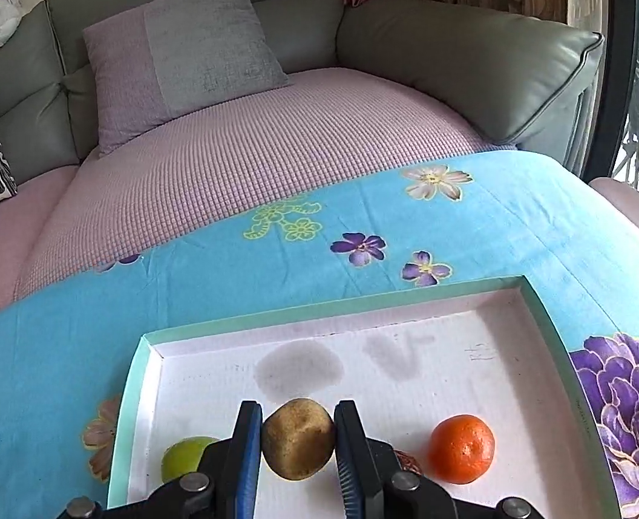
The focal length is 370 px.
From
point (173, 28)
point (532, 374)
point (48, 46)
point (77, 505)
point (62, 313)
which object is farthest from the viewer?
point (48, 46)

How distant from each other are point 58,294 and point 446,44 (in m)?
0.698

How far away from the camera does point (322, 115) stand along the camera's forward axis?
55.4 centimetres

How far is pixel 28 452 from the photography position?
21.4 centimetres

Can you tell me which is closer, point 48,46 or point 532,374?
point 532,374

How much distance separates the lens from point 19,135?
70.3 centimetres

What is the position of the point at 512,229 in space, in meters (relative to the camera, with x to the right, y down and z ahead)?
(0.188, -0.035, 0.328)

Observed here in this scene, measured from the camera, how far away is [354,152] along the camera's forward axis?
0.480 metres

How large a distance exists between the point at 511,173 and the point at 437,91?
25.8 cm

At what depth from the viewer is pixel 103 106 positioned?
25.29 inches

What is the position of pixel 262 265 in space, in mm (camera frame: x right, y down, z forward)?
(-52, 5, 336)

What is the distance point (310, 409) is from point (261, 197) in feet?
1.202

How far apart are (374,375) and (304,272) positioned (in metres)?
0.117

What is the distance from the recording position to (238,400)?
0.238 meters

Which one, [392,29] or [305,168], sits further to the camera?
[392,29]

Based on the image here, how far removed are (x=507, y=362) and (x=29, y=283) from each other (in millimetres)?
598

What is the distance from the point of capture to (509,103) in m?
0.463

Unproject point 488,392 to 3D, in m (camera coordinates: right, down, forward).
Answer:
(0.115, 0.084, 0.217)

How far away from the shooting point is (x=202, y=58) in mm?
645

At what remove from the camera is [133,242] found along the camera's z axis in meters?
0.429

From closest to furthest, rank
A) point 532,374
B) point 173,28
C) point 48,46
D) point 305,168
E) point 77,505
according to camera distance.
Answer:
point 77,505 → point 532,374 → point 305,168 → point 173,28 → point 48,46

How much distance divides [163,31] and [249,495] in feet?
2.756

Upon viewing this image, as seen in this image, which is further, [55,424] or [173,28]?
[173,28]
